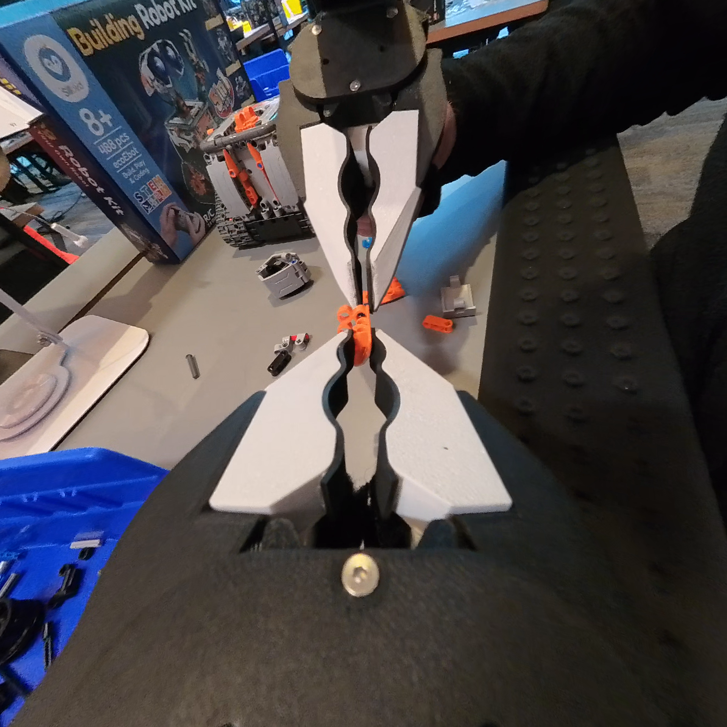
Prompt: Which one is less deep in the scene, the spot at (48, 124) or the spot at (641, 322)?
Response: the spot at (641, 322)

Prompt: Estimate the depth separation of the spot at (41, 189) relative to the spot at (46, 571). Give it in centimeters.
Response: 402.8 cm

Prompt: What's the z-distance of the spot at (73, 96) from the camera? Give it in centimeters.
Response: 29.3 cm

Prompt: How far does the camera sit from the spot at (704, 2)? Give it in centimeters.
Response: 21.3 cm

